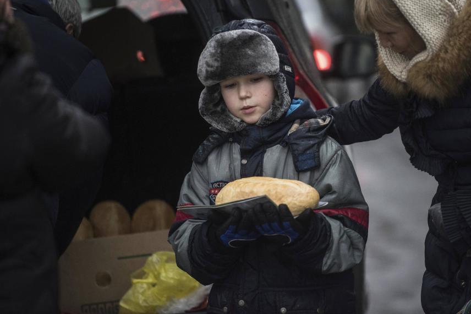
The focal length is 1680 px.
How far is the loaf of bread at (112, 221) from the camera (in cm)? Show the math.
Edge pixels: (89, 218), (130, 218)
Physical size ≈ 20.7 cm
Apparent size = 130 - 89 = 41 px
Depth = focal length * physical size / apparent size = 1680 * 20.7 / 41 = 848.2 cm
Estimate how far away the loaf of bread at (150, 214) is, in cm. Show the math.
Edge pixels: (132, 216), (174, 216)
Physical size ≈ 21.5 cm
Apparent size = 174 - 132 = 42 px
Depth = focal length * physical size / apparent size = 1680 * 21.5 / 42 = 860.0 cm
